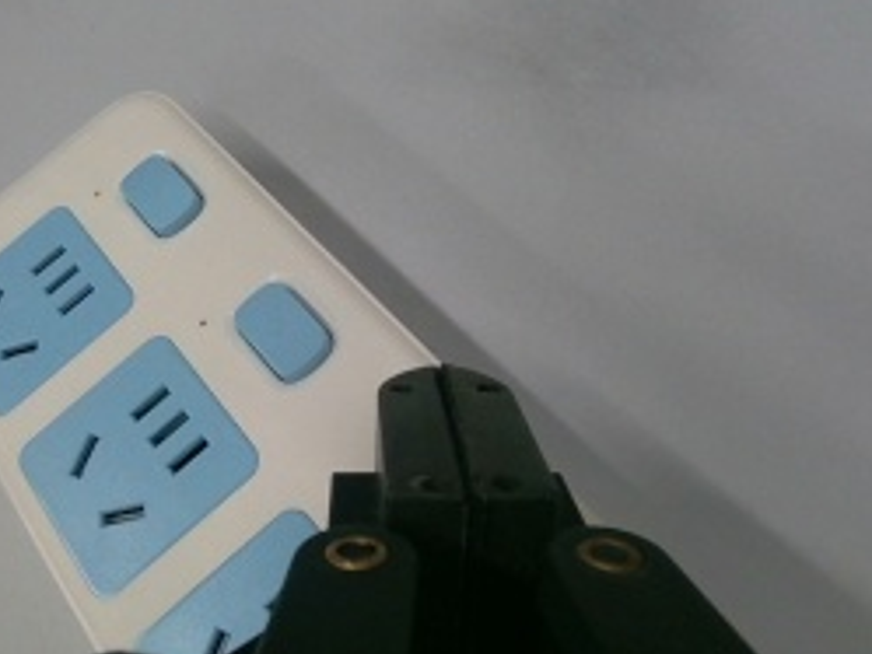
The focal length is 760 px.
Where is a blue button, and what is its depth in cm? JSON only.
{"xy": [292, 340], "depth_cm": 12.7}
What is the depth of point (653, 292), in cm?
14.6
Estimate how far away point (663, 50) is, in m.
0.17
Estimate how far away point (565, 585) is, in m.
0.07
